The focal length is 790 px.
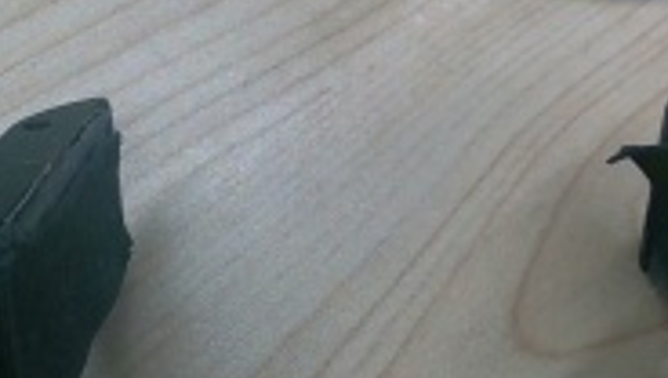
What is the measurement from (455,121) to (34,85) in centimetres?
6.2

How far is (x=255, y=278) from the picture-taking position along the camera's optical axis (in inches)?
4.14

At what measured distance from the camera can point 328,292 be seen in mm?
105

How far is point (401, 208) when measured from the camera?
11.0 centimetres

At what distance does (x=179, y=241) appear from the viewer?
0.11 m

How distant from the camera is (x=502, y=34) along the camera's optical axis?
12.2 centimetres

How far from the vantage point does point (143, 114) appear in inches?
4.50

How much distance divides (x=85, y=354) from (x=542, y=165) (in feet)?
0.22

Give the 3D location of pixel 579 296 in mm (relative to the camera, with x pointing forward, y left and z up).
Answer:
(105, -33, -14)

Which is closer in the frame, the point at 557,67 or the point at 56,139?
the point at 56,139

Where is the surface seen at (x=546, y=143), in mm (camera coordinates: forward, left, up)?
(114, -31, 7)

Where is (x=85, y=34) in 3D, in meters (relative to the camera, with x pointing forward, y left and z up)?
(0.119, 0.038, 0.024)

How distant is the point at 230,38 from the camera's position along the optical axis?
0.394 ft

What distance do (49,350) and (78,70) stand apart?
0.06 metres

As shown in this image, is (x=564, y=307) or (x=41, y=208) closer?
(x=41, y=208)

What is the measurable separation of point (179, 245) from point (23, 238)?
38 millimetres

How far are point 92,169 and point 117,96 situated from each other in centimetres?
3.3

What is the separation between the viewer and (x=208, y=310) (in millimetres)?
103

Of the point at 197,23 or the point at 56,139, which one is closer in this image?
the point at 56,139

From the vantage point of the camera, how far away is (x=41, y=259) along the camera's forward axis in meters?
0.07

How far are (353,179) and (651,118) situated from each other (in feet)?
0.15
